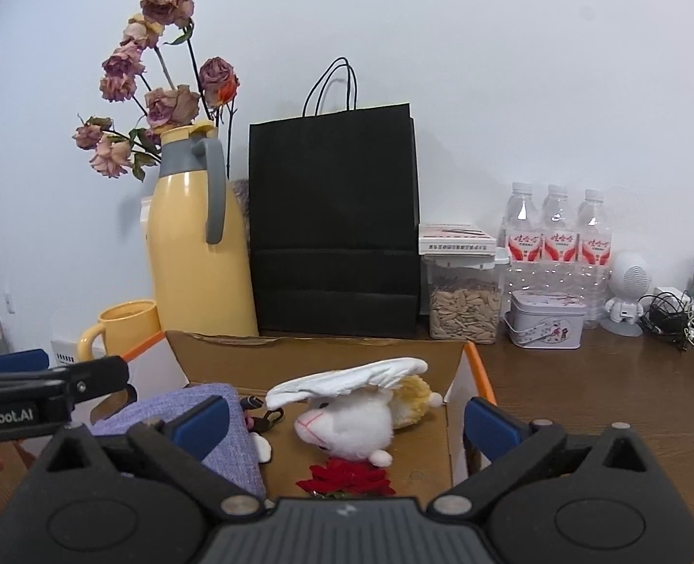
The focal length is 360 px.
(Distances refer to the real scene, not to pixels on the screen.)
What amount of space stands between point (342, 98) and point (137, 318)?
1.546 ft

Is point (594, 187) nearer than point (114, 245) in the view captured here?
Yes

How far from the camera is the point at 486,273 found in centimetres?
44.4

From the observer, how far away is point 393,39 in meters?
0.51

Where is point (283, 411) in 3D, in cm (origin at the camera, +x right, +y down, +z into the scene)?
(-6.2, 12.4, 32.8)

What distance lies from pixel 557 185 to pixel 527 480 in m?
0.58

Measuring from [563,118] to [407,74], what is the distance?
0.884ft

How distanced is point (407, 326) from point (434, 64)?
432 mm

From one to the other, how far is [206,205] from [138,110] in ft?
1.66

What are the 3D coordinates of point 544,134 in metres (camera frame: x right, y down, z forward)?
(0.319, -0.248, 0.493)

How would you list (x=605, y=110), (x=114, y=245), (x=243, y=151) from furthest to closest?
(x=114, y=245) > (x=243, y=151) > (x=605, y=110)

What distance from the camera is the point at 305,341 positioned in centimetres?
33.9

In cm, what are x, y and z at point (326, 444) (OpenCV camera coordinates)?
(-1.3, 10.0, 20.8)

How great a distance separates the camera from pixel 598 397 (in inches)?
12.24

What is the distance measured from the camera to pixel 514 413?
1.010 ft

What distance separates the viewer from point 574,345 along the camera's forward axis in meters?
0.43

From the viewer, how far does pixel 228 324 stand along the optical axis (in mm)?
450

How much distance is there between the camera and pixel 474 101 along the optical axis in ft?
1.68

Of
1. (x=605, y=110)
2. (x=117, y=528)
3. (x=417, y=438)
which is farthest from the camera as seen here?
(x=605, y=110)

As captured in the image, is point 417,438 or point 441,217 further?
point 441,217

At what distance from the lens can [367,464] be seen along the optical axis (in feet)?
0.68

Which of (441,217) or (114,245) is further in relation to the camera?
(114,245)

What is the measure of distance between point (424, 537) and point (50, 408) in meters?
0.15
